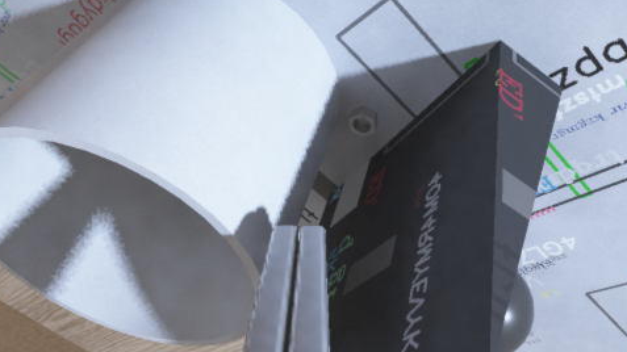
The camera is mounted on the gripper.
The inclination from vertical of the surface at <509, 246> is 0°.
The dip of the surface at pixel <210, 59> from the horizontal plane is 90°.
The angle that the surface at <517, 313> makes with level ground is 64°.
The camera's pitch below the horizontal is 42°.
